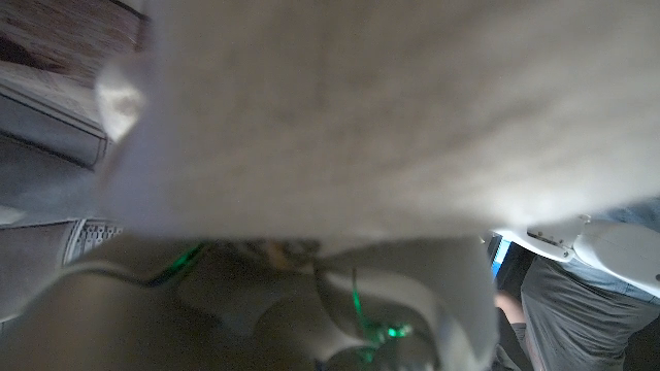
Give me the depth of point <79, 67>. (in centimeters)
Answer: 36.2 cm
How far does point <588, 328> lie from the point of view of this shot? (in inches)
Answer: 34.8 in
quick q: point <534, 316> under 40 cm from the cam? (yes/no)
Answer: no
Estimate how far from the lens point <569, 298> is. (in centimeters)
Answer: 93.7 cm
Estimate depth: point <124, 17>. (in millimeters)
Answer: 390 mm
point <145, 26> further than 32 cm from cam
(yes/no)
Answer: yes
